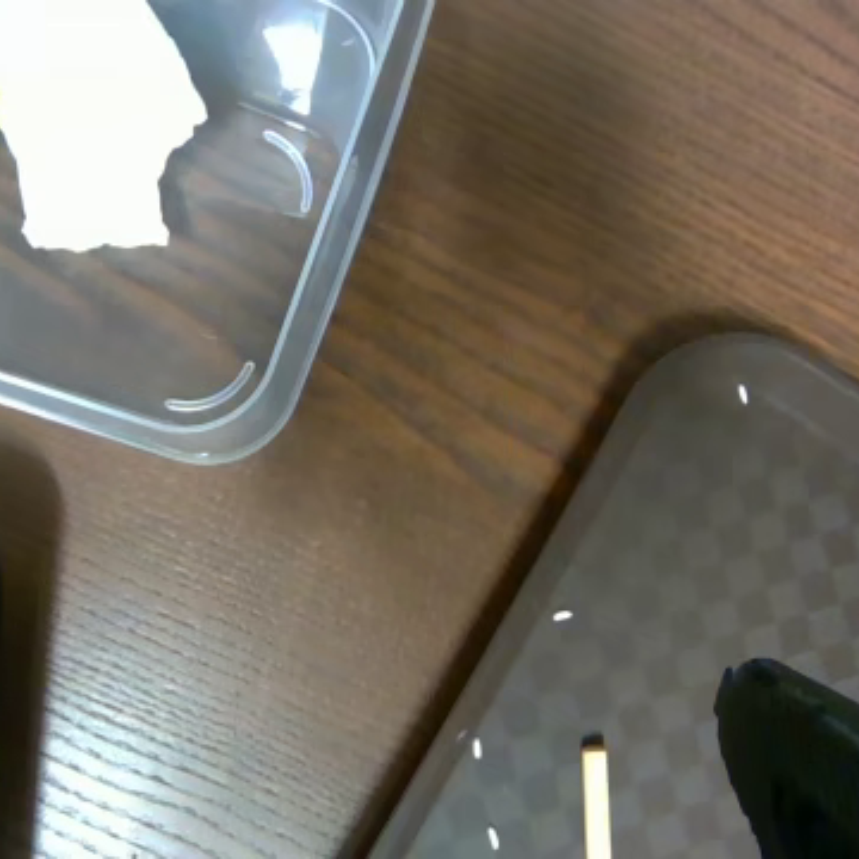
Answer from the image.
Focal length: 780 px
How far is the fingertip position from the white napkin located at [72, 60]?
0.204 metres.
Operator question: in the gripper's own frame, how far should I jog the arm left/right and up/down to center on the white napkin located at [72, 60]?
Left 0.081 metres, up 0.070 metres.
